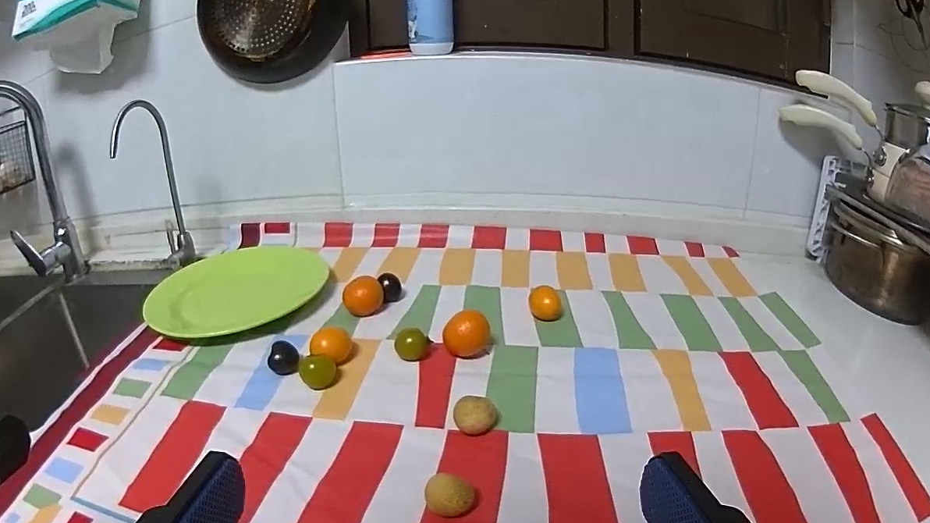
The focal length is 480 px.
[request] Which horizontal direction in the frame leads the largest to the green fruit @ (317, 372)?
[reply] Left.
[request] If the robot picked up the green fruit @ (317, 372), which horizontal direction would it need to carry it to reach the cloth @ (593, 478)?
[reply] Right.
[request] With the cloth @ (593, 478) as the goal, is the required motion of the dark plum to the left or to the right in the image?
[reply] Right.
[request] Would the gripper, opening to 30 mm, be wide enough for the largest? (yes/no)
[reply] No.
[request] From where the camera sits, is the cloth @ (593, 478) closer or farther than the dark plum?
[reply] Closer.
[request] Starting from the dark plum, which way in the image do you go to reach the cloth @ (593, 478): up or down?
[reply] Down.
